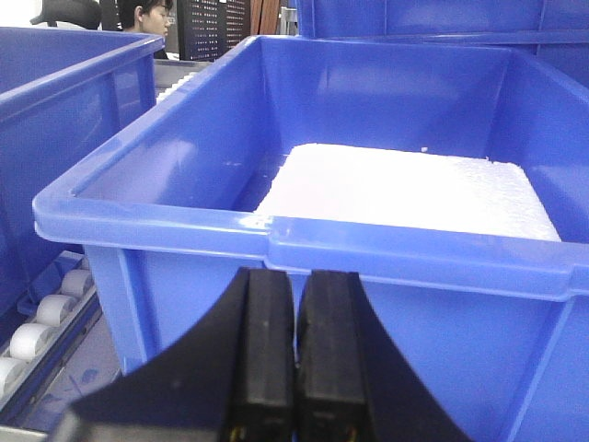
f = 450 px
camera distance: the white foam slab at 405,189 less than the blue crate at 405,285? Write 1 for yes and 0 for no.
0
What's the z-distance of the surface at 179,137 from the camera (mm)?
339 millimetres
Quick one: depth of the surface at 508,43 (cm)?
58.2 centimetres
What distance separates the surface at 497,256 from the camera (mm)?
180 millimetres
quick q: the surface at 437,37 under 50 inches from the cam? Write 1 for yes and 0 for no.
1
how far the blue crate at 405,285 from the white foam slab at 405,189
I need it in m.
0.239 metres
